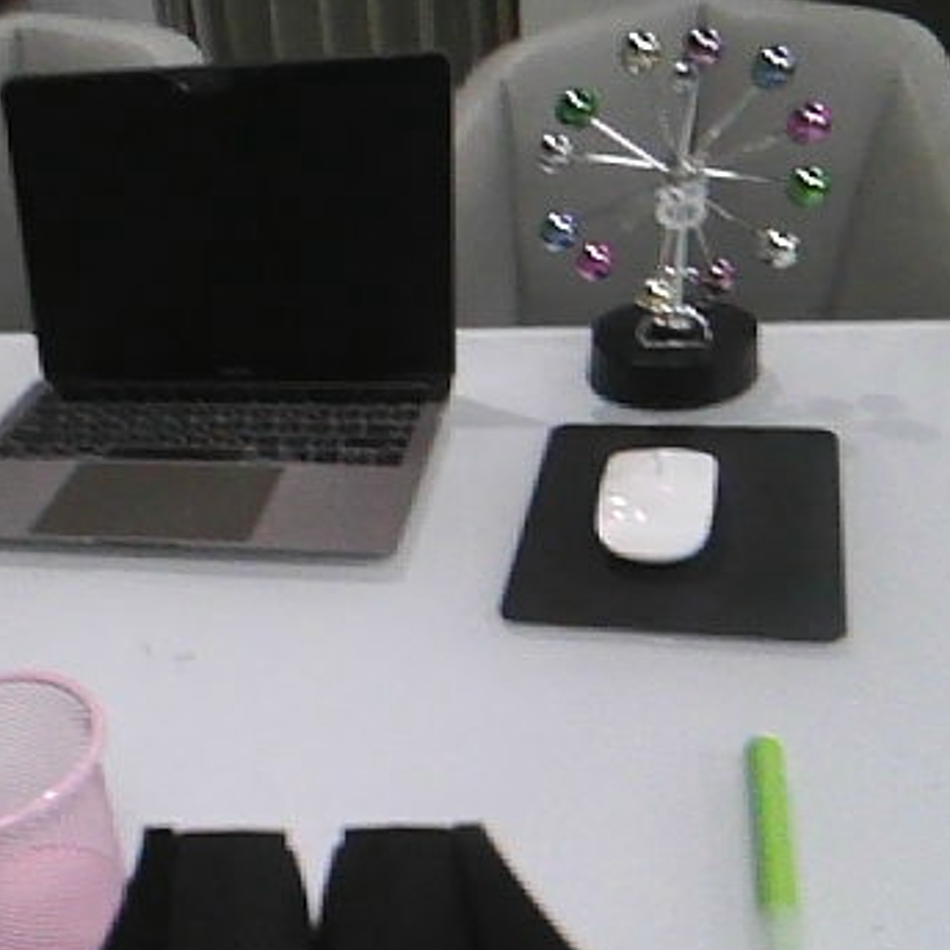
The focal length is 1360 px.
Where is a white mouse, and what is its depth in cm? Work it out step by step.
Pixel: (661, 490)
Opposite edges: (597, 505), (713, 505)
Span in the image = 713 - 597 = 116 px
Physical span: about 5.8 cm
Distance = focal length * physical span / span in the image = 1360 * 5.8 / 116 = 68.0 cm
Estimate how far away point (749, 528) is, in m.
0.719
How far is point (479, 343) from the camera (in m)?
0.951
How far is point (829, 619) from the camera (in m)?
0.649
